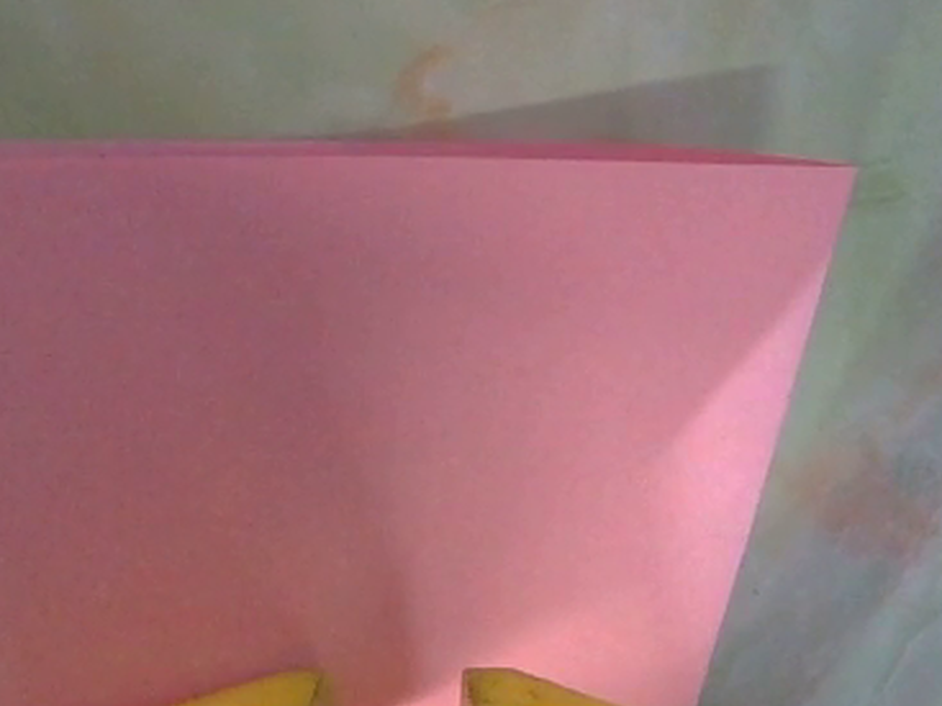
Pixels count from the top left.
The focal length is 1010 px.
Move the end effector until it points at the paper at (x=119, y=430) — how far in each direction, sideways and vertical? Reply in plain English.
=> Lining up the fingers on the paper at (x=119, y=430) means moving them 1.9 centimetres to the left and 3.3 centimetres up.
